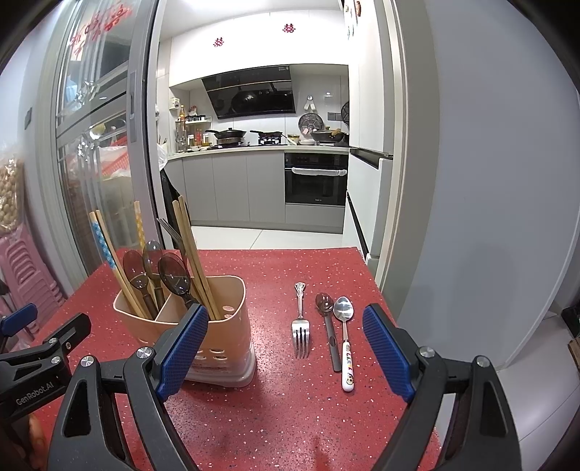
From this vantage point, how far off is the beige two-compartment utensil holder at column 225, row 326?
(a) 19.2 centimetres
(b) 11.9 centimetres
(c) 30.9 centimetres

(a) 19.2 centimetres

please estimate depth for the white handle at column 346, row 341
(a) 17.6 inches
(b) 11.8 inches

(b) 11.8 inches

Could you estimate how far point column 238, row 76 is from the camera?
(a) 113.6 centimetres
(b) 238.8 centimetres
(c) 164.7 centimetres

(c) 164.7 centimetres

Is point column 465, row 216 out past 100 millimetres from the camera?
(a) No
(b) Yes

(b) Yes

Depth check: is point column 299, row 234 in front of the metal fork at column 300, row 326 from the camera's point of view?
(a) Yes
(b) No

(b) No

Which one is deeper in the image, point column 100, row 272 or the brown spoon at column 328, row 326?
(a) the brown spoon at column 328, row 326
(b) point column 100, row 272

(b) point column 100, row 272

